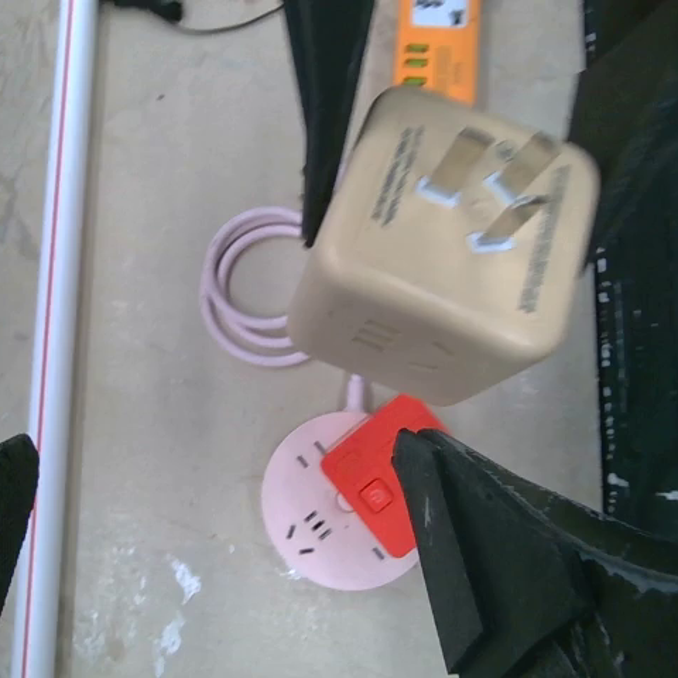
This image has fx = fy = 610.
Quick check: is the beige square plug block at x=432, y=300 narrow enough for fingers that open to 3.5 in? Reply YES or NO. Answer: YES.
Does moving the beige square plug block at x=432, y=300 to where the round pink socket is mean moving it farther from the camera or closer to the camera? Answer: farther
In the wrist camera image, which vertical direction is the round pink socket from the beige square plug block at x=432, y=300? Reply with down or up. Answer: down
